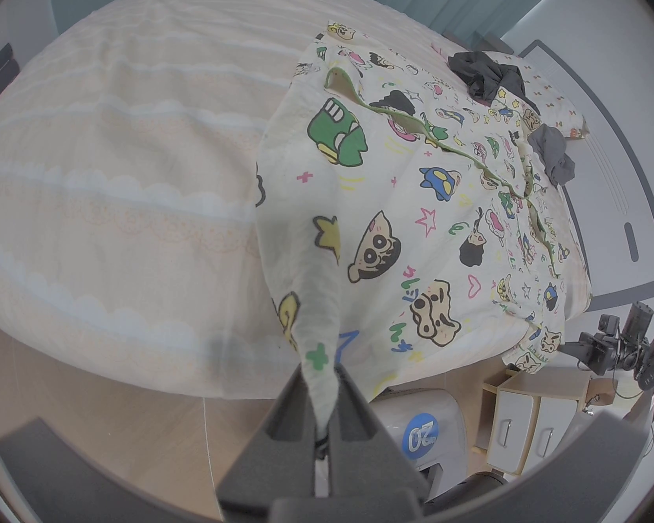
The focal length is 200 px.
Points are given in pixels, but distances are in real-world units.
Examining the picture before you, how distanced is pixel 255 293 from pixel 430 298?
120 millimetres

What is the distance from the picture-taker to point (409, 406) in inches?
13.00

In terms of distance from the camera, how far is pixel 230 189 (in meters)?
0.114

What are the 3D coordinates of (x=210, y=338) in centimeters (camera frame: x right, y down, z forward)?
(-6.3, 4.2, 9.7)

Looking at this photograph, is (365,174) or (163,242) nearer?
(163,242)

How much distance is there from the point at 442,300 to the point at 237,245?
0.150 metres

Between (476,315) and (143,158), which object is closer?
(143,158)

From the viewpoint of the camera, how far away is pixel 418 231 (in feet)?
0.452

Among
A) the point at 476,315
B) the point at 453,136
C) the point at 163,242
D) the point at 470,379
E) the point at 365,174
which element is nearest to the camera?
the point at 163,242

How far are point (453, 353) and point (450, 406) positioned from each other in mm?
363

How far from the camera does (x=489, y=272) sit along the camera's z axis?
0.577ft

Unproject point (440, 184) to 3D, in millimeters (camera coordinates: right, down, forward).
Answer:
(98, -65, 156)

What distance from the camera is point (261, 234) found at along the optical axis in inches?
3.78

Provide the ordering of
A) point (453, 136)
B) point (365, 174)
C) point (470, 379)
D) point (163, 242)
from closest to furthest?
1. point (163, 242)
2. point (365, 174)
3. point (453, 136)
4. point (470, 379)

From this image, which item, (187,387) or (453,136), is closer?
(187,387)

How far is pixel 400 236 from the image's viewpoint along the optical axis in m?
0.131

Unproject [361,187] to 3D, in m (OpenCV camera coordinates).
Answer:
(0.022, -0.046, 0.122)

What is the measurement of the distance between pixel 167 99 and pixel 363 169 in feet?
0.573

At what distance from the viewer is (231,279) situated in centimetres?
10.5

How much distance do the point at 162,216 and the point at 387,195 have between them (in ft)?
0.472

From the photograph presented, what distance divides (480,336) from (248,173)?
250 millimetres

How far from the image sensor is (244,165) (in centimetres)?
12.0

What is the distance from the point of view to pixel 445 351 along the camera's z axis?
0.154 meters
